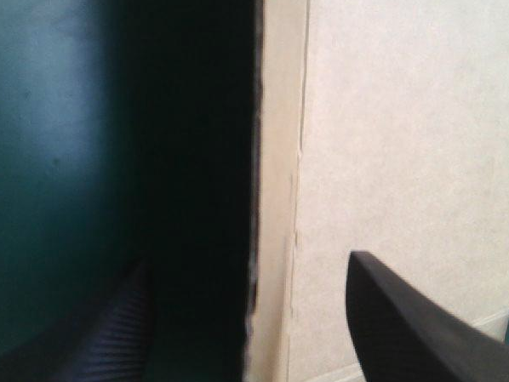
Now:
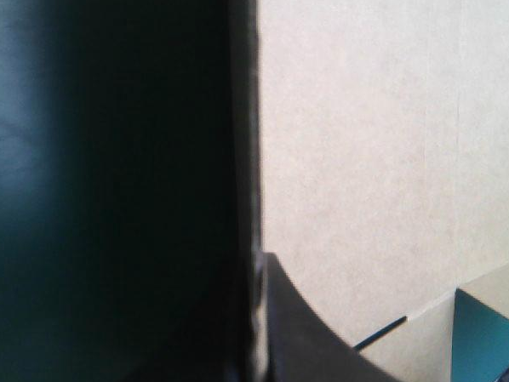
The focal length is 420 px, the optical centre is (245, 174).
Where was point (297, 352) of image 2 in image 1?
on the gripper
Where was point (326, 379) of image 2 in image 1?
on the gripper
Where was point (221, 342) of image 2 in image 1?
on the gripper
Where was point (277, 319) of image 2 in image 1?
on the gripper
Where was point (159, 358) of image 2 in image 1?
on the gripper
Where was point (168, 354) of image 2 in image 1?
on the gripper
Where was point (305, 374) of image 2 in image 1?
on the gripper
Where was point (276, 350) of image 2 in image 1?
on the gripper
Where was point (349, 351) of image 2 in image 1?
on the gripper
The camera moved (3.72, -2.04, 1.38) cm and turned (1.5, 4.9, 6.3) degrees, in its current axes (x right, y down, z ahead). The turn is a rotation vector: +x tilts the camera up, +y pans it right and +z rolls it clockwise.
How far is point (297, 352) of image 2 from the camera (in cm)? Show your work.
Match in image 1: it moves with the camera, so can't triangulate
Depth ≈ 7.0 cm
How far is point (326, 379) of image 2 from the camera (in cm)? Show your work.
Match in image 1: it moves with the camera, so can't triangulate
Depth ≈ 6.2 cm
